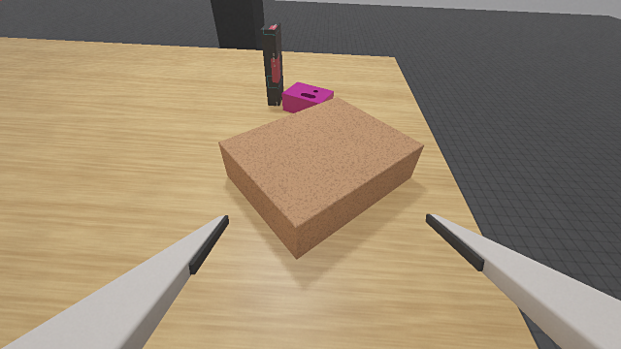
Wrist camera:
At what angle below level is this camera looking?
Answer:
44°
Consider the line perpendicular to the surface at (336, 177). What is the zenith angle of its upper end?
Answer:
0°
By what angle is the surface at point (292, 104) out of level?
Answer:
90°
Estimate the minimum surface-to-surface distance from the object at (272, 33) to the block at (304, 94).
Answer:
1 centimetre
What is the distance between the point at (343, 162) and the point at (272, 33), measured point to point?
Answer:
23 centimetres
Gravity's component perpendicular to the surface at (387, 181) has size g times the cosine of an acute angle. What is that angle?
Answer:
90°
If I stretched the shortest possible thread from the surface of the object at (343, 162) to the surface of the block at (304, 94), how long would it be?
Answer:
3 centimetres
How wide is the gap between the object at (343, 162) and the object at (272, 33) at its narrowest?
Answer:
10 centimetres
